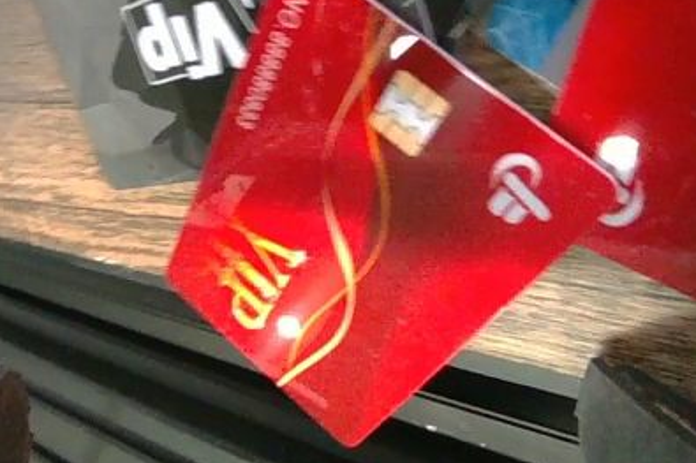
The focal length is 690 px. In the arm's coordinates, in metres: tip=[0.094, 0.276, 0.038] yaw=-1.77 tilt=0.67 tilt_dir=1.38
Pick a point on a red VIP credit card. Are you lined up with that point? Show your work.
Red VIP credit card: pixel (379, 199)
Where the gripper would land, going straight down: (400, 317)
Offset right in the image ≈ -0.004 m
Offset up in the image ≈ 0.022 m
Image right, in the arm's axes = (cos(yaw), sin(yaw)) = (cos(-1.77), sin(-1.77)) = (-0.198, -0.980)
Image up, in the arm's axes = (-sin(yaw), cos(yaw)) = (0.980, -0.198)
Move = offset right × image right + offset up × image up = -0.004 × (-0.198, -0.980) + 0.022 × (0.980, -0.198) = (0.022, 0.000) m
New position = tip + move = (0.094, 0.276) + (0.022, 0.000) = (0.116, 0.276) m
Distance to move = √(0.022² + 0.000²) = 0.022 m
Lined up (within 0.02 m)? 0.022 ≥ 0.02, so no
